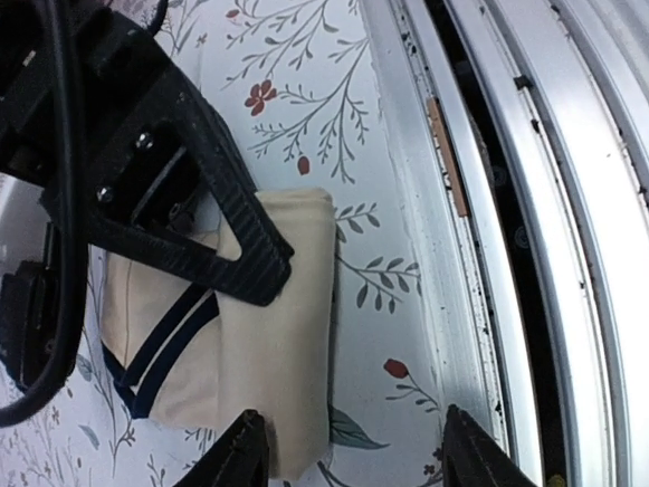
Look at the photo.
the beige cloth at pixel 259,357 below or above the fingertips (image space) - Above
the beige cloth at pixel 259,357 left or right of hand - Left
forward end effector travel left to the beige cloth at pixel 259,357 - 1.9 centimeters
